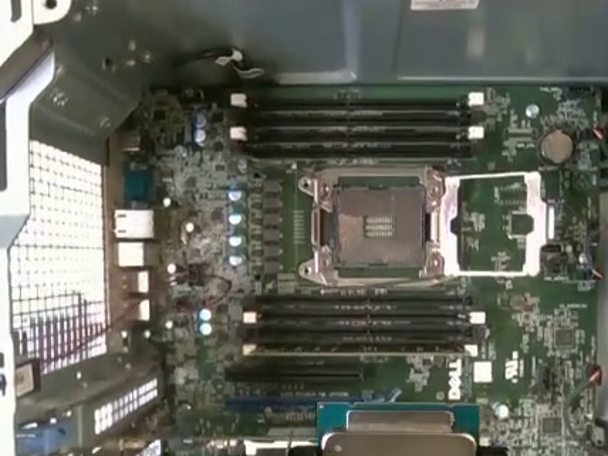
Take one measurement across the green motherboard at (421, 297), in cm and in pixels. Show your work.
True size ≈ 28.4 cm
Opposite edges: (158, 301), (595, 296)
Apparent size = √((595 - 158)² + (301 - 296)²) = 437 px
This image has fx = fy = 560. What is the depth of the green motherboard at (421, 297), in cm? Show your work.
Distance = focal length · true size / apparent size = 560 · 28.4 / 437 = 36.4 cm
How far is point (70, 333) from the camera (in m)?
0.29
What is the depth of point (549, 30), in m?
0.28
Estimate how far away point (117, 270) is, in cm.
34.0
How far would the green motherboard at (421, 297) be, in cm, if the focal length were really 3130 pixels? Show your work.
Distance = focal length · true size / apparent size = 3130 · 28.4 / 437 = 203.4 cm
